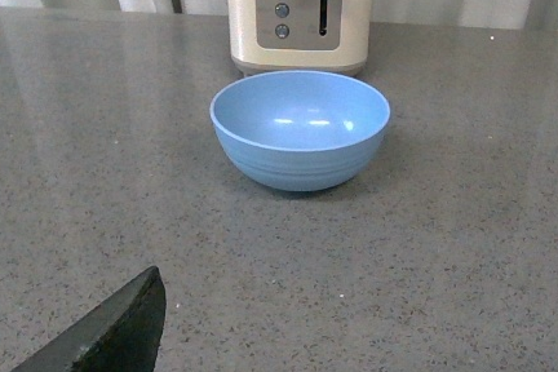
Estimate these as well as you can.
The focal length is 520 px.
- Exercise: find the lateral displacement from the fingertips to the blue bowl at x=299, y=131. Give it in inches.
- That's 1.3 in left.
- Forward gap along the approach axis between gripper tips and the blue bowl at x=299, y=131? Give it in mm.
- Roughly 333 mm ahead of the tips.
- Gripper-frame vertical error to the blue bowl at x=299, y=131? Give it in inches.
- The gripper should go 4.7 in down.
